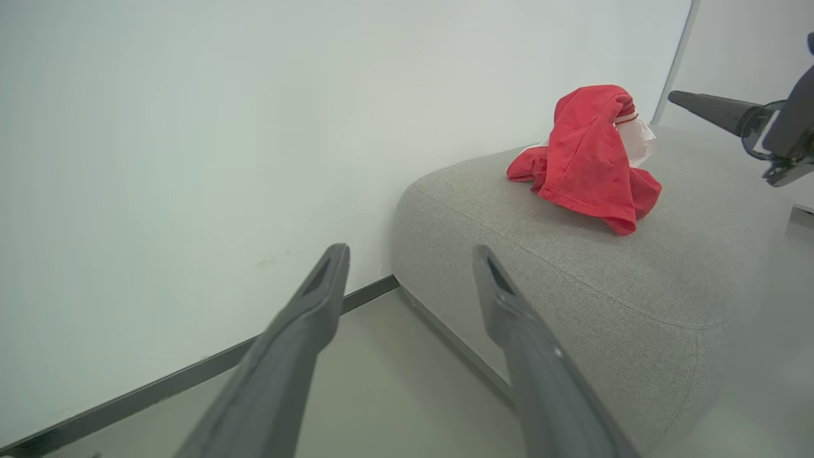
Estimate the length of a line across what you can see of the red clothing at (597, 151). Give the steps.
Real size ≈ 17.0 cm
Edges: (553, 127), (661, 186)
Apparent size = sqrt((661 - 553)^2 + (186 - 127)^2) = 123 px
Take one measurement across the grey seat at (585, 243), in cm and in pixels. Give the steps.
Real size ≈ 48.8 cm
Edges: (442, 169), (738, 323)
Apparent size = sqrt((738 - 442)^2 + (323 - 169)^2) = 334 px
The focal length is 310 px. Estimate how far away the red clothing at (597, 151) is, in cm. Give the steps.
Depth = focal length * real size / apparent size = 310 * 17.0 / 123 = 42.8 cm
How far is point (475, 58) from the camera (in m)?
0.651
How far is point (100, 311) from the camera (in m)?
0.458
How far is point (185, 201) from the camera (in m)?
0.462
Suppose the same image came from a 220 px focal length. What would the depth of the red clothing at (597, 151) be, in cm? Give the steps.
Depth = focal length * real size / apparent size = 220 * 17.0 / 123 = 30.4 cm
